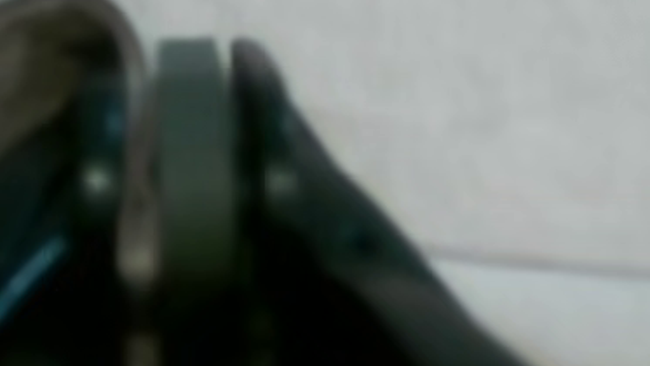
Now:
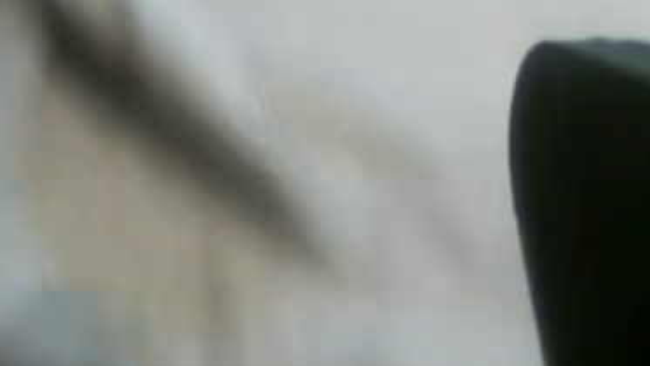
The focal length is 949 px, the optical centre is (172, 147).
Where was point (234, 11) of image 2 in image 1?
hidden
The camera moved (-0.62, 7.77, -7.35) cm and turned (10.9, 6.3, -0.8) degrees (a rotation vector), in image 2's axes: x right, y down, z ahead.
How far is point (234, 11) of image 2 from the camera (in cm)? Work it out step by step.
In image 1: hidden, so can't triangulate
Depth: about 21.8 cm
